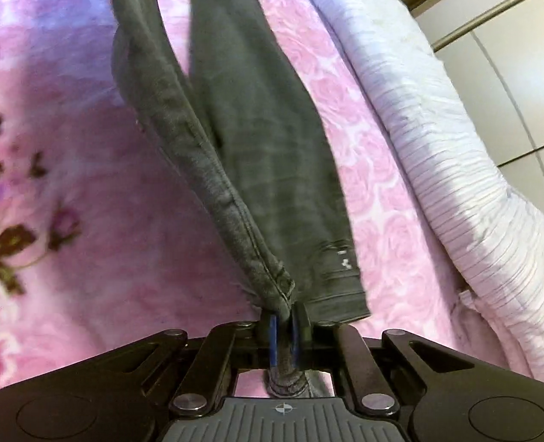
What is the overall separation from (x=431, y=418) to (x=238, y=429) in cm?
4.7

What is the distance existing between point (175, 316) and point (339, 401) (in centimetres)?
22.1

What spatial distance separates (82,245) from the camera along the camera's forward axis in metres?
0.21

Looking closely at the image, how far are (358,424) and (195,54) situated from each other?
0.43 meters

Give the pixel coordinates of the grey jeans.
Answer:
[259,142]

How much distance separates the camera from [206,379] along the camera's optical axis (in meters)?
0.07

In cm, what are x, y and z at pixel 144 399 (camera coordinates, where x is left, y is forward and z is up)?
(3.4, 5.5, -4.7)

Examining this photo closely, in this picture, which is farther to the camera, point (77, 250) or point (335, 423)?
point (77, 250)

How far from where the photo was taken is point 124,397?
5.4 centimetres

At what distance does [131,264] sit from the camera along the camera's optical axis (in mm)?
237

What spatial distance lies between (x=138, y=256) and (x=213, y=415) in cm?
22.3

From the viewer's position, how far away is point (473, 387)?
0.168 feet

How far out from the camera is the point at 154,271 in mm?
247

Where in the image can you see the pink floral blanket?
[70,151]

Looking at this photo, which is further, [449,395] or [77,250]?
[77,250]

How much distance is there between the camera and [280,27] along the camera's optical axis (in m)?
0.47

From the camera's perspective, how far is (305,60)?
47.8 cm

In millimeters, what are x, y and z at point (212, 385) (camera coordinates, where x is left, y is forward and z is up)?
(17, 64, -45)
